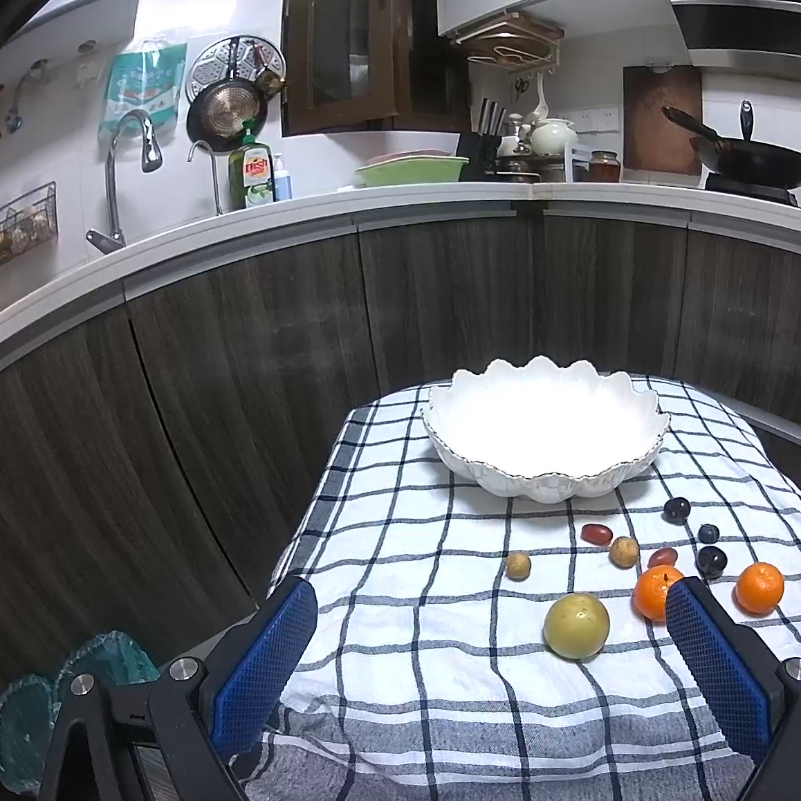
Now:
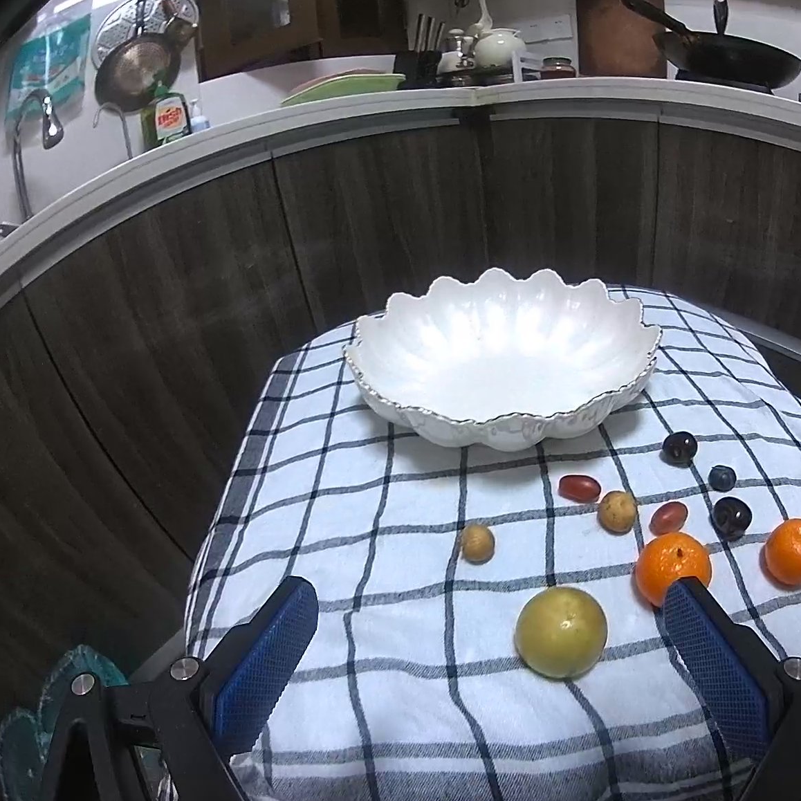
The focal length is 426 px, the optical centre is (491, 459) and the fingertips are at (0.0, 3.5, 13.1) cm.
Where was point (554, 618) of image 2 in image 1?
[573, 609]
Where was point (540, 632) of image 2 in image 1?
[562, 619]
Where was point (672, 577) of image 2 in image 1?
[662, 593]
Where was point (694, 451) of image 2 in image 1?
[688, 513]
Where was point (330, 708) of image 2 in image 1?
[395, 673]
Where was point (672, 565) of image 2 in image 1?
[660, 586]
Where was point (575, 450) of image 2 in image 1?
[596, 507]
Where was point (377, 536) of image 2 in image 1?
[440, 555]
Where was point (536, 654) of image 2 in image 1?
[557, 638]
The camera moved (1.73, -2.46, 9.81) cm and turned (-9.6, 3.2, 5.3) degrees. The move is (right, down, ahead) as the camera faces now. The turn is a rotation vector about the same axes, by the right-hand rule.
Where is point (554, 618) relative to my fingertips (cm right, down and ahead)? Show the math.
In image 1: (573, 609)
Lens distortion: small
Corrected for the turn = (573, 609) rotated by (9.6, -3.2, -5.3) degrees = (555, 525)
Shift in y = 525 − 618 = -93 px
Pixels from centre = 525 − 459 = 66 px
Depth = (focal length × move down − pixels from centre × move ahead) / shift = (426 × (-2.46) − 66 × 9.81) / (-93) = (-1047.96 − 647.46) / (-93) = -1695.42 / (-93) = 18.2 cm
Right of the camera ≈ 2.9 cm
Down from the camera ≈ 7.3 cm
From the fingertips = (right, down, depth) − fingertips = (2.9, 7.3, 18.2) − (0.0, 3.5, 13.1) = (2.9, 3.8, 5.1) cm
Between the fingers? no
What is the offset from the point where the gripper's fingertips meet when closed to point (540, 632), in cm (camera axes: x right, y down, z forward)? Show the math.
In image 1: (562, 619)
Lens distortion: small
Corrected for the turn = (562, 619) rotated by (9.6, -3.2, -5.3) degrees = (546, 535)
Shift in y = 535 − 632 = -97 px
Pixels from centre = 535 − 459 = 76 px
Depth = (focal length × move down − pixels from centre × move ahead) / shift = (426 × (-2.46) − 76 × 9.81) / (-97) = (-1047.96 − 745.56) / (-97) = -1793.52 / (-97) = 18.5 cm
Right of the camera ≈ 2.3 cm
Down from the camera ≈ 8.1 cm
From the fingertips = (right, down, depth) − fingertips = (2.3, 8.1, 18.5) − (0.0, 3.5, 13.1) = (2.3, 4.6, 5.4) cm
Between the fingers? no
